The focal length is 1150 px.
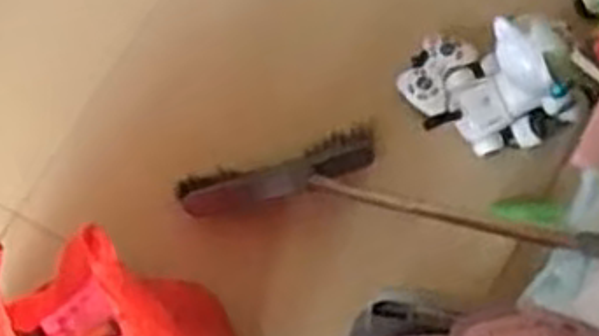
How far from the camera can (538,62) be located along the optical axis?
4.634 ft

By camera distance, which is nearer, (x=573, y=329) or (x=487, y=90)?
(x=573, y=329)

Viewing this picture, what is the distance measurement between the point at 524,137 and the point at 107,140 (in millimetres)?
583

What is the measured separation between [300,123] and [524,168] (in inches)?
12.50

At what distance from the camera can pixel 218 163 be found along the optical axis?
5.332 ft

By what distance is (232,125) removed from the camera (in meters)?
1.64

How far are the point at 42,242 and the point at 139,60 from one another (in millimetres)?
319

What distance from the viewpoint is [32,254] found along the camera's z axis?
1.54m

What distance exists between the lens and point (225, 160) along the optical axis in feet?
5.32

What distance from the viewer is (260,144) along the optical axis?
1.62 metres

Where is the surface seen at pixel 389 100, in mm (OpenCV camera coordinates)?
(124, -93, 1596)

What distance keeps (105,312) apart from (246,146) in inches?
13.31

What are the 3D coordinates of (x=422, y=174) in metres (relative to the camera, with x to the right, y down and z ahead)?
(0.165, 0.008, 1.546)

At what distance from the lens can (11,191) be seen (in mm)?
1634

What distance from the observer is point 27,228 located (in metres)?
1.54

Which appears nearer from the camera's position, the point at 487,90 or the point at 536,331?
the point at 536,331

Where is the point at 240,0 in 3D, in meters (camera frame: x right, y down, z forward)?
(-0.086, -0.246, 1.702)

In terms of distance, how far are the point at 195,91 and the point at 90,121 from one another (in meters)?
0.16

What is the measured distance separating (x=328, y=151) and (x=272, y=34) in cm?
24.8

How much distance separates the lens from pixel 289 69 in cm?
165.4
